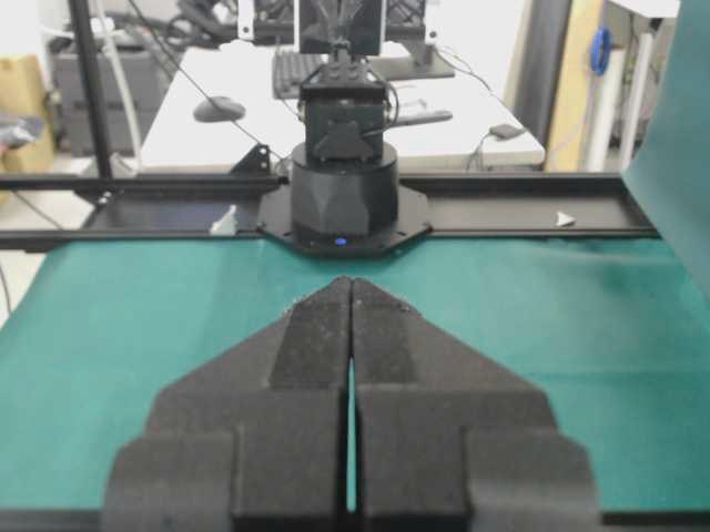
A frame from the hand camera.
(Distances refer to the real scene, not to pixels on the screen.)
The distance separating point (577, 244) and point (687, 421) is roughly 29.8cm.
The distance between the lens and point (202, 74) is 143.6cm.
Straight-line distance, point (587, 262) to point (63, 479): 56.0cm.
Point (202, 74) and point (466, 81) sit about 52.3cm from each other.
